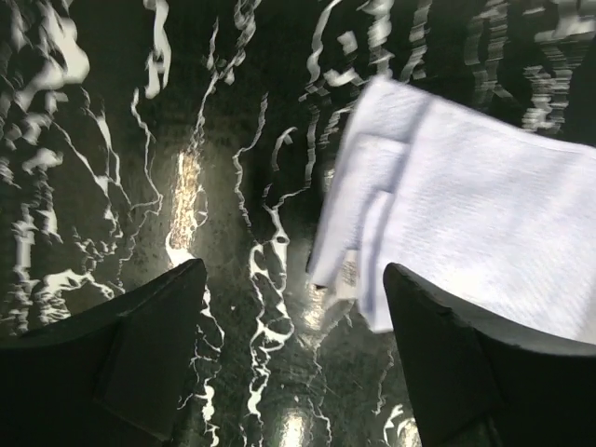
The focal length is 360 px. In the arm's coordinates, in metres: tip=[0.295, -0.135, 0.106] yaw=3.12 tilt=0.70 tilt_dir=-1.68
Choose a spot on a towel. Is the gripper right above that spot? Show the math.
Towel: at (487, 213)
Going straight down, the gripper lands at: (286, 233)
Error right in the picture: about 0.127 m
Error up in the picture: about 0.015 m
Picture right, in the arm's axes = (cos(yaw), sin(yaw)) = (cos(3.12), sin(3.12)) = (-1.000, 0.022)
Picture up, in the arm's axes = (-sin(yaw), cos(yaw)) = (-0.022, -1.000)
Move = error right * picture right + error up * picture up = 0.127 * (-1.000, 0.022) + 0.015 * (-0.022, -1.000) = (-0.127, -0.012) m
Goal = tip + move = (0.295, -0.135) + (-0.127, -0.012) = (0.168, -0.147) m
Distance to move = sqrt((-0.127)^2 + (-0.012)^2) = 0.128 m
Lined up (within 0.02 m)? 0.128 >= 0.02, so no
